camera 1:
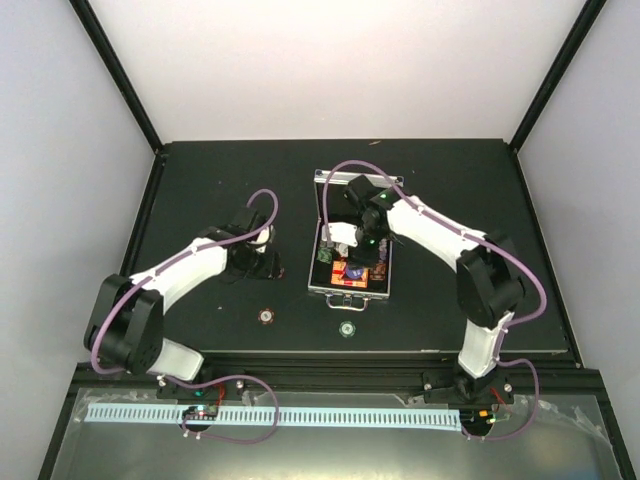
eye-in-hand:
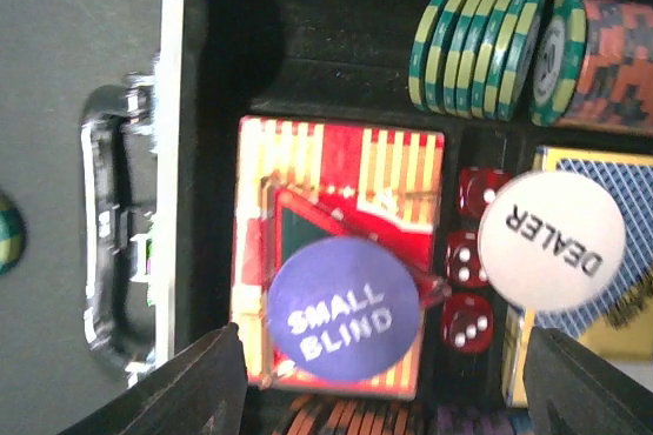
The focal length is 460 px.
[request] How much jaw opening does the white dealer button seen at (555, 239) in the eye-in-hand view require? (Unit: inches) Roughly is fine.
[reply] 2
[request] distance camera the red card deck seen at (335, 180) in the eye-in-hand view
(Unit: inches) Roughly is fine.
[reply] 6
